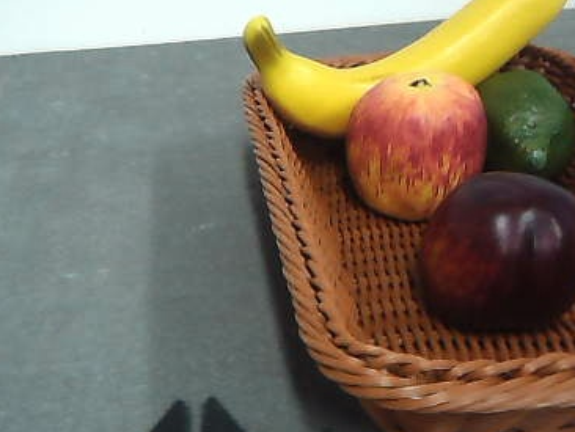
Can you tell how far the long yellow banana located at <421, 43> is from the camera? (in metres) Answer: About 0.406 m.
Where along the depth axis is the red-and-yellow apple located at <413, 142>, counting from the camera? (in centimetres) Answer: About 33.9 cm.
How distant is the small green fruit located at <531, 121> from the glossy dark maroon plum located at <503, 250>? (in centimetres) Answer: About 13.0 cm.
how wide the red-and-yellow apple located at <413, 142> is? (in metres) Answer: About 0.067 m.
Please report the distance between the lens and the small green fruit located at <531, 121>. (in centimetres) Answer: About 36.0 cm.
